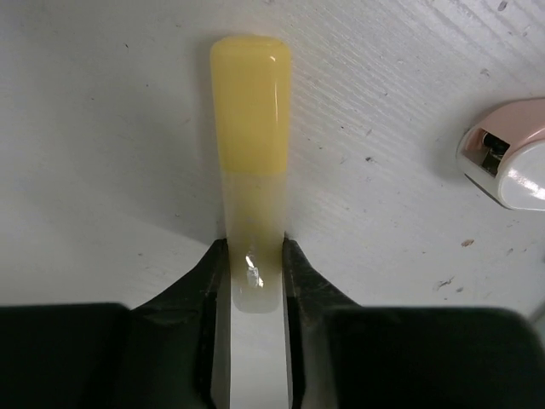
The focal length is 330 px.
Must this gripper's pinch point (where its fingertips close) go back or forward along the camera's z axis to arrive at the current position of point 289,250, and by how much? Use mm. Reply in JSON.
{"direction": "back", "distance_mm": 23}

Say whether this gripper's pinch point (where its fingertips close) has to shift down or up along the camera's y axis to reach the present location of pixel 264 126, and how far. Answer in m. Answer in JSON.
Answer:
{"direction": "up", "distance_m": 0.043}

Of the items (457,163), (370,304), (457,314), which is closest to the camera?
(457,314)

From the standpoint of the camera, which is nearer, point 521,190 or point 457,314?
point 457,314

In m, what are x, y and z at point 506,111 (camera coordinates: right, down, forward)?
(0.081, -0.034, 0.115)

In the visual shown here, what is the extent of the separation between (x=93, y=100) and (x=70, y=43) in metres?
0.02

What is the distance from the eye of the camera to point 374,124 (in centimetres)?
12.1

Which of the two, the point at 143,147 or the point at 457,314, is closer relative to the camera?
the point at 457,314

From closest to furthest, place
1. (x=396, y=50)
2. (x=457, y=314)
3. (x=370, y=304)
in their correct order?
(x=457, y=314) < (x=396, y=50) < (x=370, y=304)

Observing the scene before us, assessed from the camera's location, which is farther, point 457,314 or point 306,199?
point 306,199

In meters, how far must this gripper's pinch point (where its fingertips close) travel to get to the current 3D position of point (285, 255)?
0.03

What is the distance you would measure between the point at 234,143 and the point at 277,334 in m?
0.12

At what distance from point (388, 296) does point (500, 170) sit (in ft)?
0.29

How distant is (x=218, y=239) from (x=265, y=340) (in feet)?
0.26

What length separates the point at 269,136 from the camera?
10.8cm

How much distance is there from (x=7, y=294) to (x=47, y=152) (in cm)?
8.4

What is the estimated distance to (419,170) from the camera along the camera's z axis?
0.436 ft

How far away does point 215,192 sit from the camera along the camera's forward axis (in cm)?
13.3

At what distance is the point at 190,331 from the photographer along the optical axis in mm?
67

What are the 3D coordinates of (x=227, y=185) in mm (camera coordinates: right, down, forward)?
(-17, -9, 121)

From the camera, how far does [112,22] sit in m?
0.10

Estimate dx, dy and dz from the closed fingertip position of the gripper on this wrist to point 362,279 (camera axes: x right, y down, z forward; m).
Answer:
(0.049, 0.019, 0.016)

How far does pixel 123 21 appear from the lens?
3.89 inches

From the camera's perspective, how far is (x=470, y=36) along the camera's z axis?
0.11 meters

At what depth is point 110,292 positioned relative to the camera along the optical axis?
0.16 metres

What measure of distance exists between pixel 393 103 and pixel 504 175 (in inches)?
1.70

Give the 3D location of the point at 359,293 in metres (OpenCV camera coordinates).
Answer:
(0.043, 0.043, 0.170)
